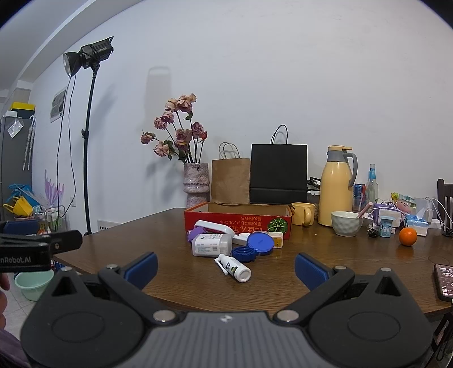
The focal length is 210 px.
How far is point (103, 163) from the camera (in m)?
1.351
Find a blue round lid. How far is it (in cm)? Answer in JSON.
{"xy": [260, 243], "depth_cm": 49.8}
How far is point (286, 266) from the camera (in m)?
0.424
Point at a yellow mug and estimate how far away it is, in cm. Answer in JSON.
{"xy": [303, 214], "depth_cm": 75.6}
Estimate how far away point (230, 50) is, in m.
0.980
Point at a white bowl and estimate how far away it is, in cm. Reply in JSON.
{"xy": [347, 224], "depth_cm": 58.6}
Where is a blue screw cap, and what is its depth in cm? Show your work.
Location: (244, 254)
Opposite edges: (231, 254), (257, 254)
Apparent span = 257 - 231 = 26 px
True span ≈ 5.9 cm
Distance = focal length · true span / apparent span = 210 · 5.9 / 26 = 47.7 cm
